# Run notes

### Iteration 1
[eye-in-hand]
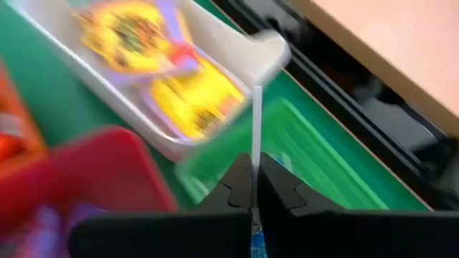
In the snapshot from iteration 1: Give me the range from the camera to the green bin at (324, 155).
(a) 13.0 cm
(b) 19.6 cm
b
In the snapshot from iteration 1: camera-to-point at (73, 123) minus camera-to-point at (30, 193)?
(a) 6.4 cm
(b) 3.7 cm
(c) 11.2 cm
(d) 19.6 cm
a

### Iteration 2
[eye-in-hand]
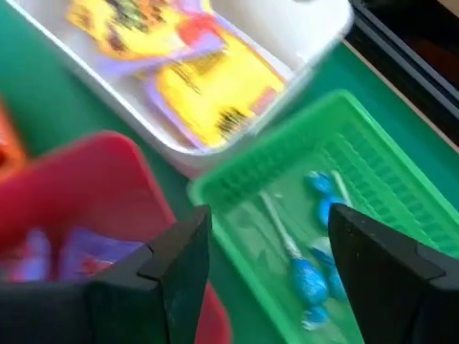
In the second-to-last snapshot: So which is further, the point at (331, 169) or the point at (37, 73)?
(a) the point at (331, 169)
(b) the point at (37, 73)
b
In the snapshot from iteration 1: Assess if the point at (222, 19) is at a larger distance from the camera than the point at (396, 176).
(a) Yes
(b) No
a
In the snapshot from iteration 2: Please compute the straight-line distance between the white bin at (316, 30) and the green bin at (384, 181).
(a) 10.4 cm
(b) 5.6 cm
a
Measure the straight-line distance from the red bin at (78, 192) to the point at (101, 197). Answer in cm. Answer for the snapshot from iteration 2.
1.9 cm
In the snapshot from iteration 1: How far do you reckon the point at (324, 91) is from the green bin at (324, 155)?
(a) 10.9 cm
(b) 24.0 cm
a
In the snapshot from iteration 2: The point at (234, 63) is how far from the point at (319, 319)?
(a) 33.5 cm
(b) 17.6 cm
b
